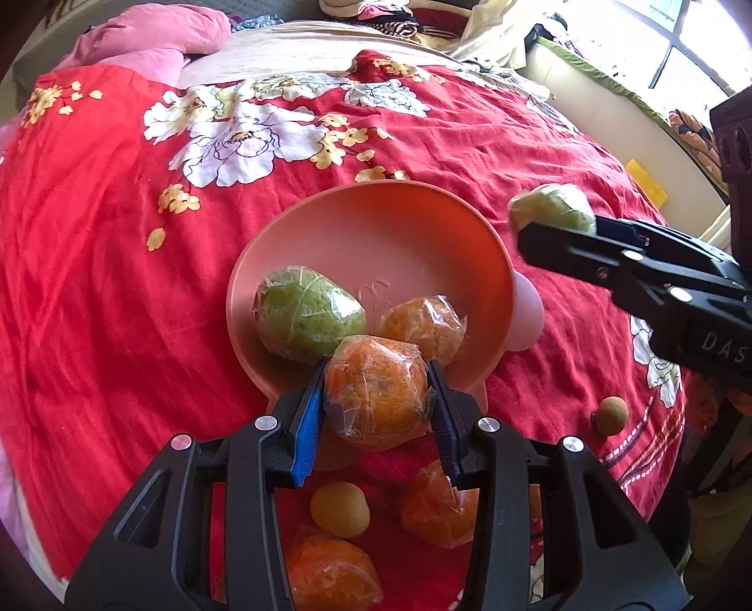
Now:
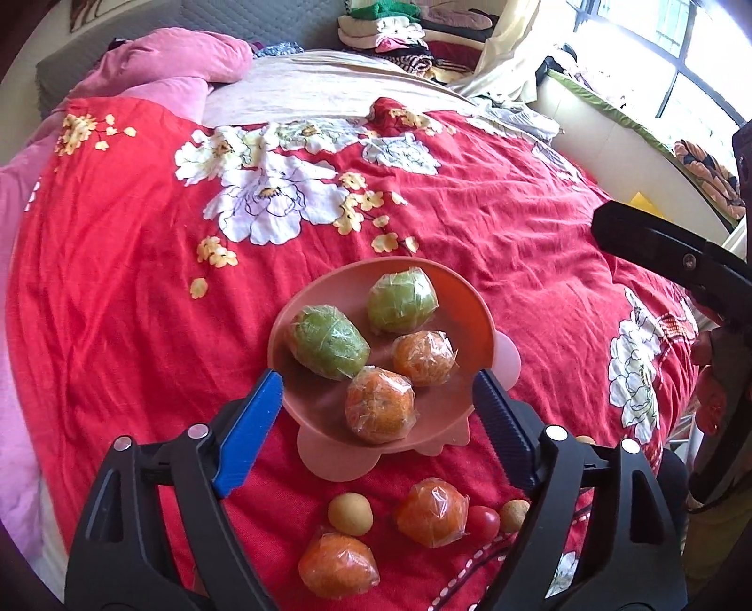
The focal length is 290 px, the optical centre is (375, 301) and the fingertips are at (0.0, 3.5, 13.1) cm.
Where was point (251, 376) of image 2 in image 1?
[207, 333]
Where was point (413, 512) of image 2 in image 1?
[423, 503]
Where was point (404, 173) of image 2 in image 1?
[391, 112]
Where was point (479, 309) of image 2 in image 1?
[491, 242]
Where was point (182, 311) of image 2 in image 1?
[137, 265]
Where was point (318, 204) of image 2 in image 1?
[294, 143]
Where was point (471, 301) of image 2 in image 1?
[481, 233]
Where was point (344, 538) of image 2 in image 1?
[333, 543]
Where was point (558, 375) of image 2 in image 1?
[581, 324]
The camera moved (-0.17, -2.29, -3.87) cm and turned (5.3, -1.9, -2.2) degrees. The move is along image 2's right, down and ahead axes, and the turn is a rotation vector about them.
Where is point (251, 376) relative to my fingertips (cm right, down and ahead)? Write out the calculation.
In image 1: (207, 333)
Lens distortion: too large to triangulate
Estimated depth ≈ 16.9 cm
Right of the camera ≈ -7.9 cm
Down from the camera ≈ 4.8 cm
Offset = (right, down, depth) − fingertips = (-7.9, 4.8, 16.9) − (0.0, 3.5, 13.1) = (-7.9, 1.3, 3.8) cm
Would closing now pinch that exact spot? no
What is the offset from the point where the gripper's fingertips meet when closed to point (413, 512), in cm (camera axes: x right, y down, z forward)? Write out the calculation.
In image 1: (423, 503)
Lens distortion: too large to triangulate
Estimated depth ≈ 12.4 cm
Right of the camera ≈ 2.0 cm
Down from the camera ≈ 11.3 cm
Offset = (right, down, depth) − fingertips = (2.0, 11.3, 12.4) − (0.0, 3.5, 13.1) = (2.0, 7.8, -0.7) cm
Would closing now pinch that exact spot? no
